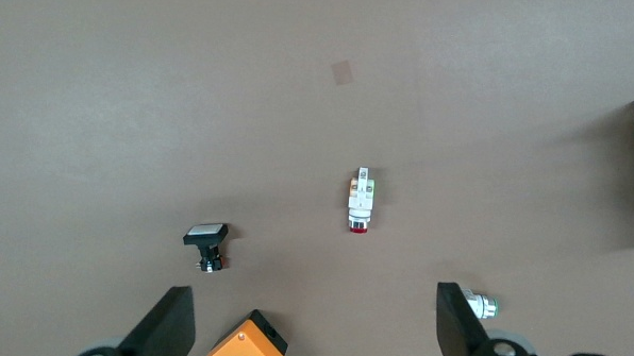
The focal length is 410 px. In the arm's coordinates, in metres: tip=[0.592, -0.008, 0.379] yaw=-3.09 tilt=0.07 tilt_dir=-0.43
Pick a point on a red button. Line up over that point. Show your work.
Red button: pixel (359, 201)
Going straight down, the gripper lands at: (355, 169)
Error right in the image ≈ 0.004 m
Error up in the image ≈ -0.035 m
Image right, in the arm's axes = (cos(yaw), sin(yaw)) = (cos(-3.09), sin(-3.09)) = (-0.999, -0.052)
Image up, in the arm's axes = (-sin(yaw), cos(yaw)) = (0.052, -0.999)
Move = error right × image right + error up × image up = 0.004 × (-0.999, -0.052) + (-0.035) × (0.052, -0.999) = (-0.006, 0.035) m
Target = tip + move = (0.592, -0.008) + (-0.006, 0.035) = (0.586, 0.027) m
Distance to move = √((-0.006)² + 0.035²) = 0.036 m
Lined up to begin with (within 0.02 m)? 0.036 ≥ 0.02, so no
